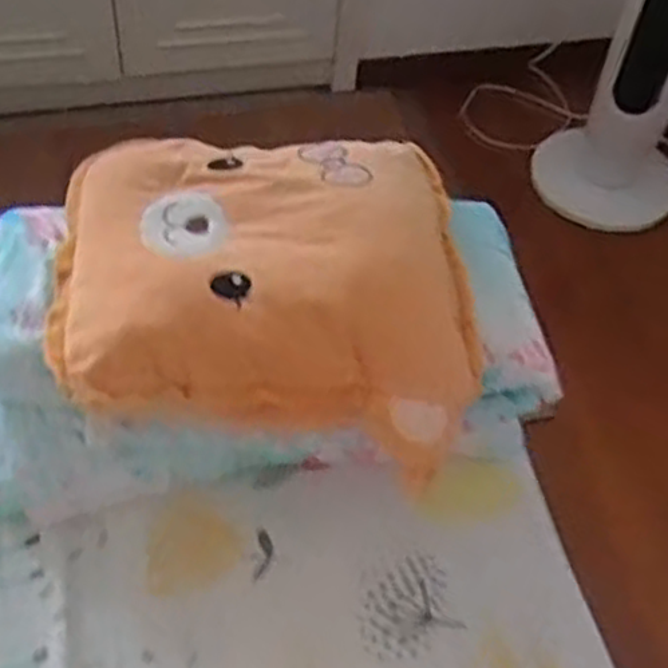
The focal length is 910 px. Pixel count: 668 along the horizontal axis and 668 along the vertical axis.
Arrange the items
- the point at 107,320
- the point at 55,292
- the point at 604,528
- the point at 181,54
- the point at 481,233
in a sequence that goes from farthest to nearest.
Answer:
the point at 181,54, the point at 604,528, the point at 481,233, the point at 55,292, the point at 107,320

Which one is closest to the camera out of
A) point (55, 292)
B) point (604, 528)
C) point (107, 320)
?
point (107, 320)

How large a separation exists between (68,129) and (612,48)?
1.042 m

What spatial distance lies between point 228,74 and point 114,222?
112.2 cm

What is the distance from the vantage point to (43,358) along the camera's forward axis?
0.743m

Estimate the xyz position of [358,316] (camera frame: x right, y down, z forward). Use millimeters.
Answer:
(19, -14, 725)

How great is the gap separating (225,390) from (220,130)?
3.599ft

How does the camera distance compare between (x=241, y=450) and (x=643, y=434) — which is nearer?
(x=241, y=450)

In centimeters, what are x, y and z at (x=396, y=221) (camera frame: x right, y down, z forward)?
(5.5, -9.8, 80.8)

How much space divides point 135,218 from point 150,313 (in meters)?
0.125

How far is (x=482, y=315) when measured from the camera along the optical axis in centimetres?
82.3

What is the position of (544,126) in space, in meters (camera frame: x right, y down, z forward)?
(0.435, -0.430, 1.939)

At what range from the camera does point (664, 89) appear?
1774mm

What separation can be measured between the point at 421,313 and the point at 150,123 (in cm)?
110.7

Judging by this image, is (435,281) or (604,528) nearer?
(435,281)

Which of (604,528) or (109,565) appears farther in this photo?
(604,528)

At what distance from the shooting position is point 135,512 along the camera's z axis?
2.657 ft

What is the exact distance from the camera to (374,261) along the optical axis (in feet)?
2.509

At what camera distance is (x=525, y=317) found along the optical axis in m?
0.846

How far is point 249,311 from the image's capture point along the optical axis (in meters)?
0.707

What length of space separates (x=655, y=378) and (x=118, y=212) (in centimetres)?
103.8

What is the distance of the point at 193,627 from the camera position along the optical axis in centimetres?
76.8

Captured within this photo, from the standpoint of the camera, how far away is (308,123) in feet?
5.694
